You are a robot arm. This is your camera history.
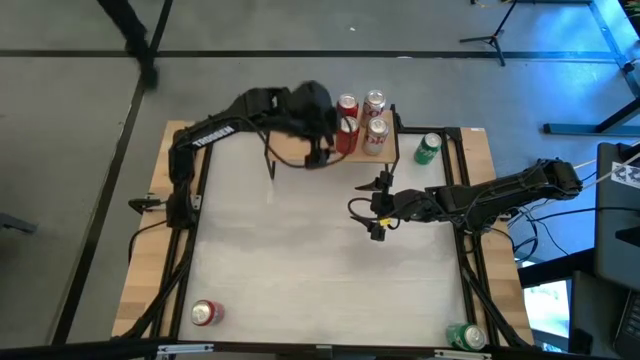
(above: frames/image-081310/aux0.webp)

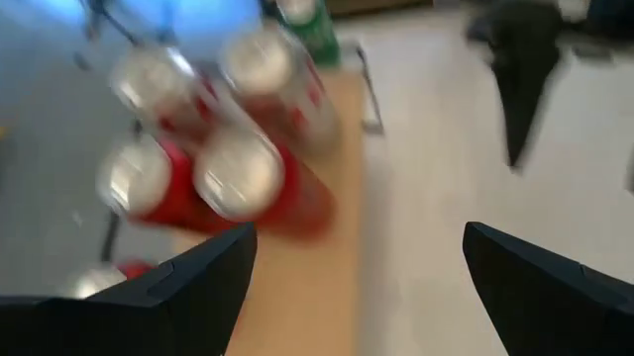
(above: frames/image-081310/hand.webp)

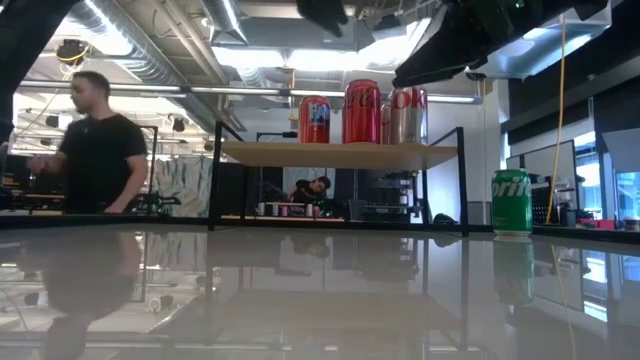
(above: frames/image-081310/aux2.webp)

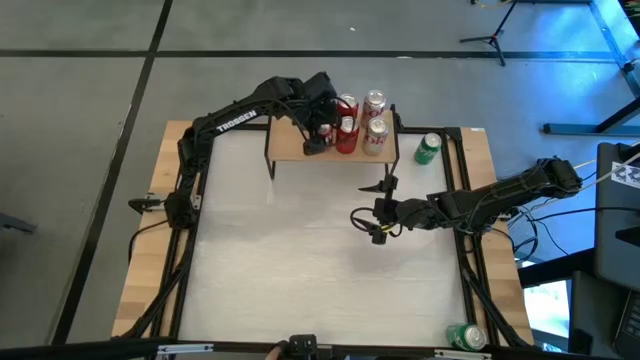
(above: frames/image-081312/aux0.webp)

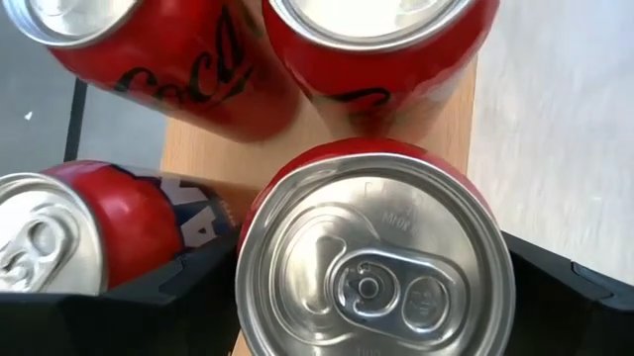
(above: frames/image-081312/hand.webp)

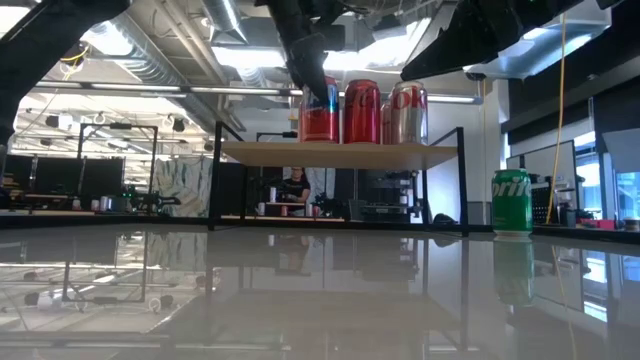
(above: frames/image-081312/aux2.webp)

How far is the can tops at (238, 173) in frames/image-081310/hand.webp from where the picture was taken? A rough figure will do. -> Depth: 0.19 m.
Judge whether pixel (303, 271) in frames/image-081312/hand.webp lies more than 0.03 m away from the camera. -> Yes.
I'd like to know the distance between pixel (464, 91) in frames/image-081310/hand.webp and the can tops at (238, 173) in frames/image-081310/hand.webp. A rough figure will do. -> Close to 0.38 m.
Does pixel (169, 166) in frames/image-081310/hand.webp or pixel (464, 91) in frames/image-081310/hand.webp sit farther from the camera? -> That's pixel (464, 91) in frames/image-081310/hand.webp.
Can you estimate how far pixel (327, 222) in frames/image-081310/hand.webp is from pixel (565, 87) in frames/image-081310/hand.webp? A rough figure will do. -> About 0.37 m.
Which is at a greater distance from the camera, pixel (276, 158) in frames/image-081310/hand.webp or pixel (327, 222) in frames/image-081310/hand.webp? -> Pixel (327, 222) in frames/image-081310/hand.webp is the more distant one.
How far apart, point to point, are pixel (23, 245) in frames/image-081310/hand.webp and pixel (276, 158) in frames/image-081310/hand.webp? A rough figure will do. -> ~2.04 m
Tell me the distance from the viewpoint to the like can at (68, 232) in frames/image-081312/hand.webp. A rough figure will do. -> About 0.08 m from the camera.
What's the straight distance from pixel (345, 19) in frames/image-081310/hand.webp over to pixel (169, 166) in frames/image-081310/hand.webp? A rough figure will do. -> Approximately 0.45 m.
